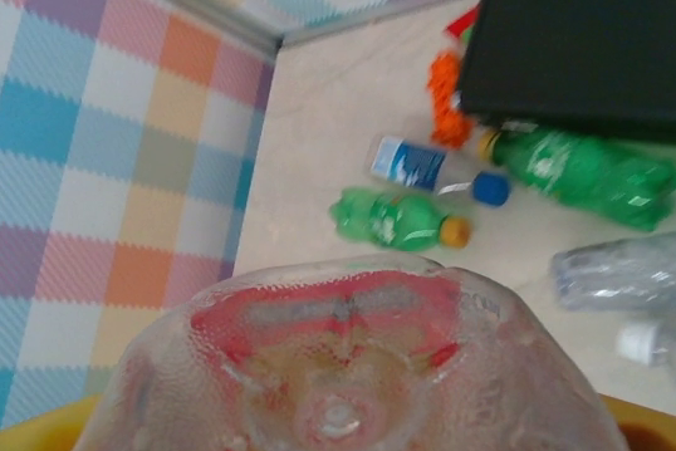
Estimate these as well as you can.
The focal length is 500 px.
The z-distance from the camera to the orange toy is 508 millimetres.
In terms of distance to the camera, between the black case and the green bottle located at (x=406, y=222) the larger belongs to the green bottle.
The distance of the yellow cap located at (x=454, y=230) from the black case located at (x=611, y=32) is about 202 millimetres.
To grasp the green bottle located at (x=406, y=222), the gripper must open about 54 millimetres.
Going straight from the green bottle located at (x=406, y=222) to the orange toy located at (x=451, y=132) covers 109 millimetres.
